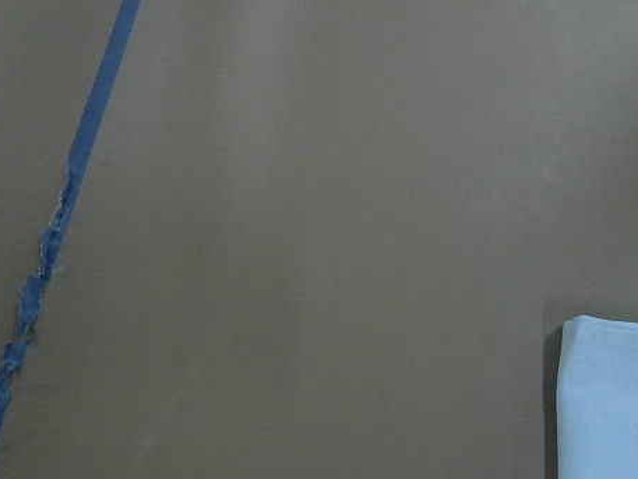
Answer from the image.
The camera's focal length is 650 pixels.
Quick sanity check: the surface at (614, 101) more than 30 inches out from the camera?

No.

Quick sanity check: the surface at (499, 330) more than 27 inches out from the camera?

No.

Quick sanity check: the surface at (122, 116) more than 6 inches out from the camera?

Yes.

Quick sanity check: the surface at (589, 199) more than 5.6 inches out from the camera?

Yes.

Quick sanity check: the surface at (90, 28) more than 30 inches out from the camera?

No.

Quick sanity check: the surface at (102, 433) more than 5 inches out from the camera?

Yes.

